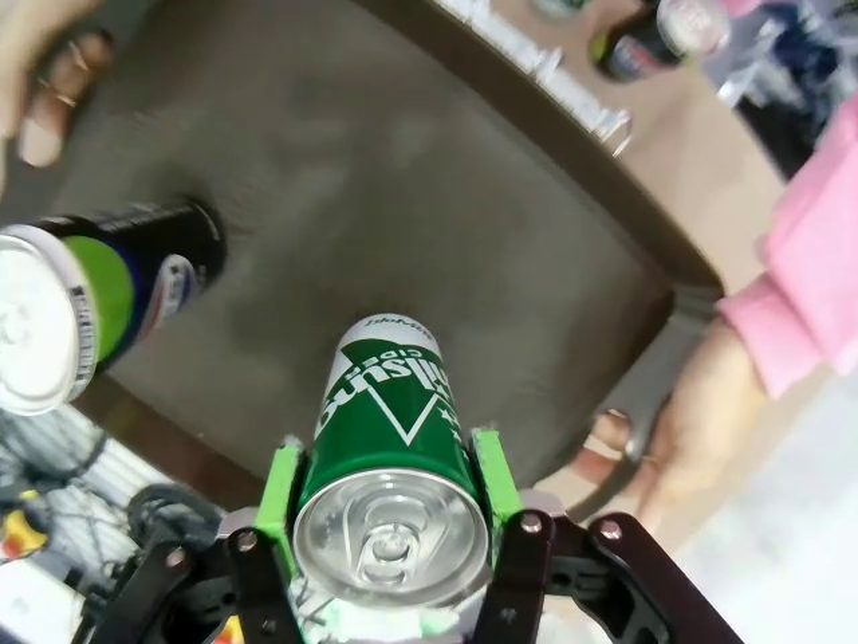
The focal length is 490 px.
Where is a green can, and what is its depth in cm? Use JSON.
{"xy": [392, 443], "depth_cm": 11.7}
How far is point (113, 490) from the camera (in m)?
0.632
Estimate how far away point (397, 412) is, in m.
0.132
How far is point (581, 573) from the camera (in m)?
0.094
